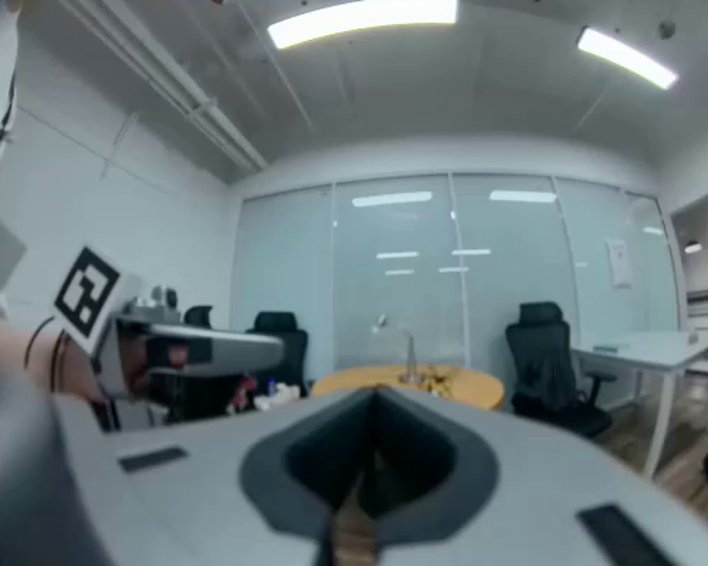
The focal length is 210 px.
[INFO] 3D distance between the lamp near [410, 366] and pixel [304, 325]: 1.0 meters
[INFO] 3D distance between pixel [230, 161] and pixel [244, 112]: 0.7 meters
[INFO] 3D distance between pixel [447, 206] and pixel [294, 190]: 1.5 meters
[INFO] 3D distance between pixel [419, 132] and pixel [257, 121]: 2.1 meters
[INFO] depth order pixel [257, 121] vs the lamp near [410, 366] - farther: pixel [257, 121]
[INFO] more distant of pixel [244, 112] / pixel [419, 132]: pixel [244, 112]
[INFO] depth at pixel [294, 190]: 2.1 meters
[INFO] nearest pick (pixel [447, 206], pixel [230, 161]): pixel [447, 206]
